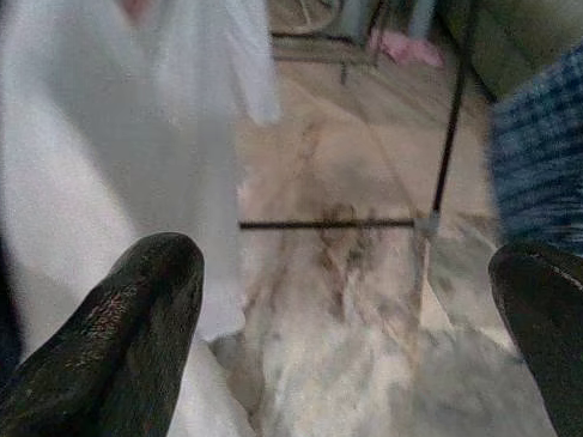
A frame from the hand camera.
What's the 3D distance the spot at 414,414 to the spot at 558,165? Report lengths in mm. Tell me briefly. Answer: The distance of the spot at 414,414 from the spot at 558,165 is about 567 mm.
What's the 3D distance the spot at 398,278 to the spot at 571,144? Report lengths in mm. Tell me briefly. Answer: The distance of the spot at 398,278 from the spot at 571,144 is about 637 mm.
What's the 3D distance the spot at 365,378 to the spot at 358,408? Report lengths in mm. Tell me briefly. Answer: The distance of the spot at 365,378 from the spot at 358,408 is about 56 mm.
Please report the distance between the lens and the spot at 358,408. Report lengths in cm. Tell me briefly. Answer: In camera coordinates, the spot at 358,408 has a depth of 80.6 cm.
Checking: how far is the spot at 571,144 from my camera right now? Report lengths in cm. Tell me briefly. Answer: The camera sees the spot at 571,144 at a depth of 37.8 cm.
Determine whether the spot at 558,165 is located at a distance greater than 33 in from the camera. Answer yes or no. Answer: No
